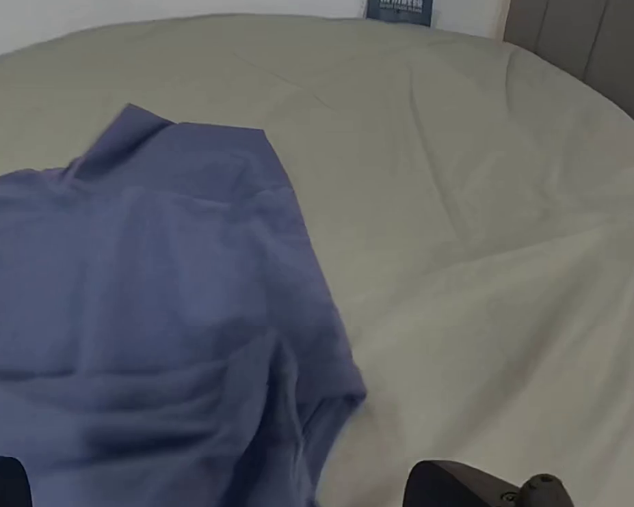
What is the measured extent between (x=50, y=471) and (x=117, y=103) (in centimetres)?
41.3

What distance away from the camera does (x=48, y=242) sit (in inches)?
9.59

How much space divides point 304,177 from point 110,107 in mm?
264

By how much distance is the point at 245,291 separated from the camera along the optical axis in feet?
0.768

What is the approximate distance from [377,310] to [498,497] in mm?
177

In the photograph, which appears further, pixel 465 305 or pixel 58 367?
pixel 465 305

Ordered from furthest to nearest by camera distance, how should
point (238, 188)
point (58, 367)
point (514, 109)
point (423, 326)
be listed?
1. point (514, 109)
2. point (238, 188)
3. point (423, 326)
4. point (58, 367)

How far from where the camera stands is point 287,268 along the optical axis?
0.249 m

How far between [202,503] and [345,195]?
24.2 centimetres

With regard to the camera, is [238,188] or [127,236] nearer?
[127,236]

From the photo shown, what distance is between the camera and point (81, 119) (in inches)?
14.78

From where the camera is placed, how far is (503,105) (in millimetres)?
485

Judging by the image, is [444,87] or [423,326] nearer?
[423,326]

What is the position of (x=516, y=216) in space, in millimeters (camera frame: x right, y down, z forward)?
(180, -35, 326)

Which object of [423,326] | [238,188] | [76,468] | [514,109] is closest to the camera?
[76,468]

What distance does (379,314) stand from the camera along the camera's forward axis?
9.52 inches

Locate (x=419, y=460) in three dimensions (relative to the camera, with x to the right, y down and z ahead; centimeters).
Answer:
(5.9, 10.6, 18.4)

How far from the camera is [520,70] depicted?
24.07 inches

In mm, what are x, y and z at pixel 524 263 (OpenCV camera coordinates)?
(167, 5, 288)

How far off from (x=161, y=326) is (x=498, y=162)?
35.8 cm

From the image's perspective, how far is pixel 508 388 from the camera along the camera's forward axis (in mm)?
218

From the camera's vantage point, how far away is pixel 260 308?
0.747 ft

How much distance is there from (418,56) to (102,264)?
585 mm
